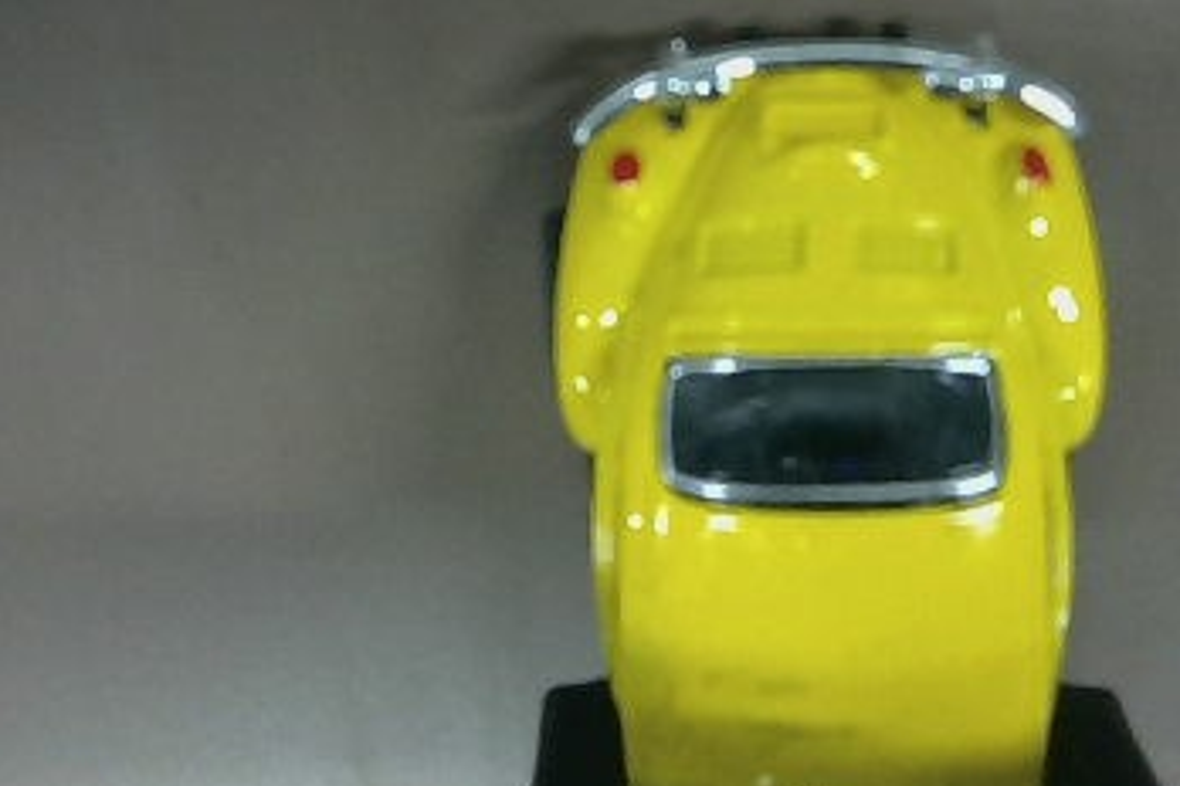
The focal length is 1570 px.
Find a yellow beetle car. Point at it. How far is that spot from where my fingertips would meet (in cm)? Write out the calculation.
Where the fingertips would meet: pixel (826, 783), depth ≈ 16.0 cm
Yellow beetle car: pixel (825, 299), depth ≈ 12.1 cm
Ahead = object depth - fingertip depth = 12.1 - 16.0 = -3.9 cm
Right of the fingertips ≈ -0.3 cm
Down from the fingertips ≈ -5.1 cm
Distance = √(ahead² + right² + down²) = √((-3.9)² + (-0.3)² + (-5.1)²) = 6.4 cm
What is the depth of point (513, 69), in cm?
13.9
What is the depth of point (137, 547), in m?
0.167
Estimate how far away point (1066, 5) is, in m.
0.134
